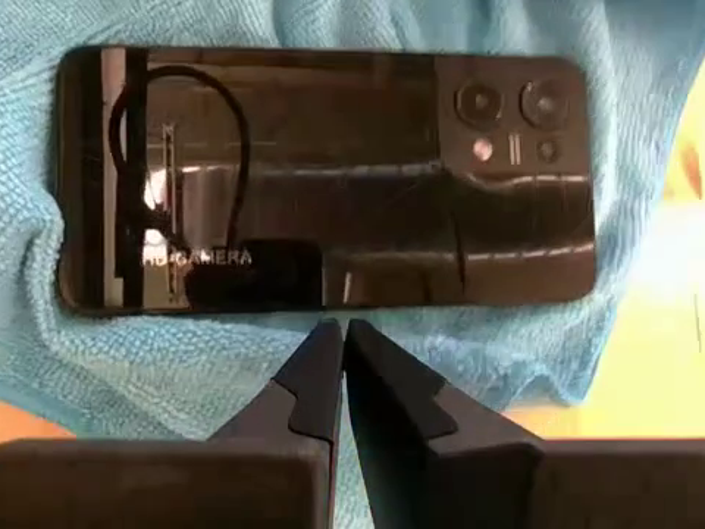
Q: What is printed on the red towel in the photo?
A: The towel is blue, with no visible print
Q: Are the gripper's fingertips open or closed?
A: Closed, or very nearly
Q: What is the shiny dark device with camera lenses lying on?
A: A blue towel
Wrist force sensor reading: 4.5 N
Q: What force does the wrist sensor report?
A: 4.5 N
Q: Check whether the black phone located at (x=325, y=177) lies at a greater depth than the surface at (x=614, y=59). Reply YES or NO.
A: NO
Q: Is the surface at (x=567, y=285) in excess of 0.2 metres from the lens? Reply YES or NO.
A: NO
Q: I need to know: is the surface at (x=46, y=312) nearer the camera than the surface at (x=376, y=130) is? Reply YES or NO.
A: YES
